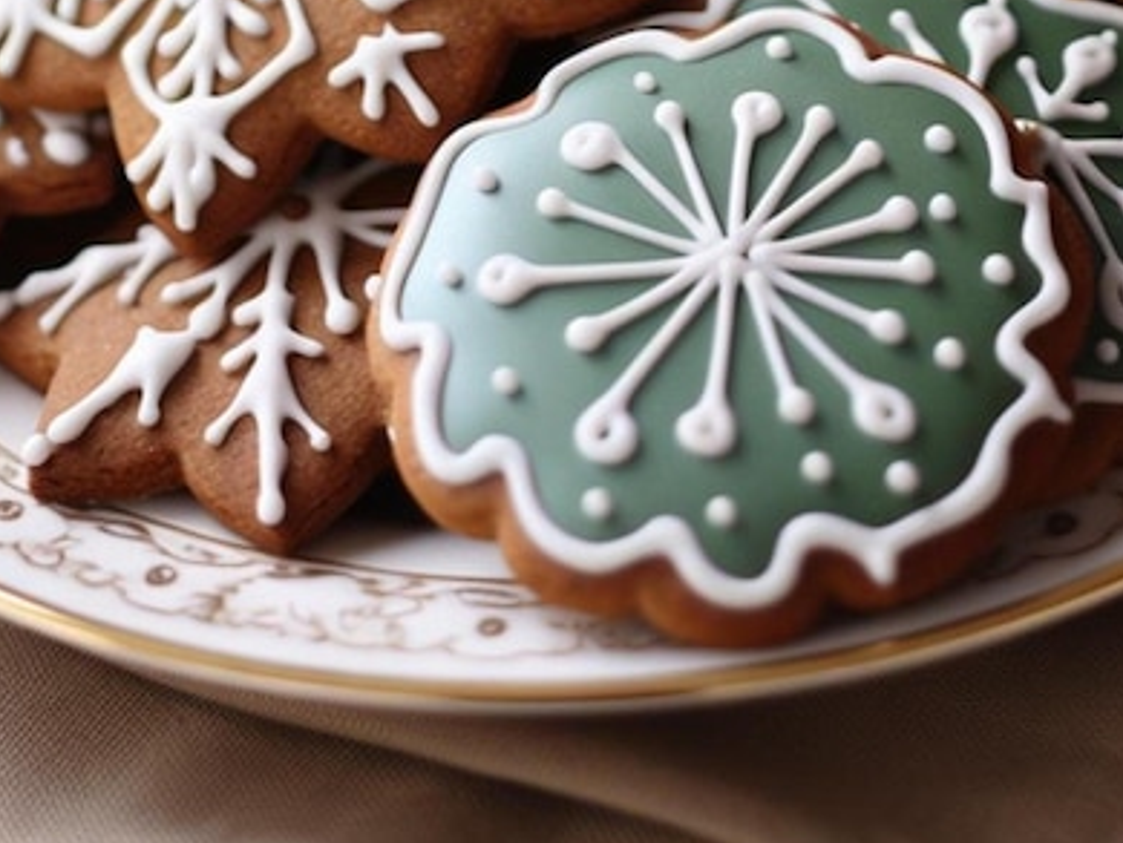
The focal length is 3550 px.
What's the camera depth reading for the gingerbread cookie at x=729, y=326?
0.366m.
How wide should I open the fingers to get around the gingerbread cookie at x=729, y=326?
0.073m.
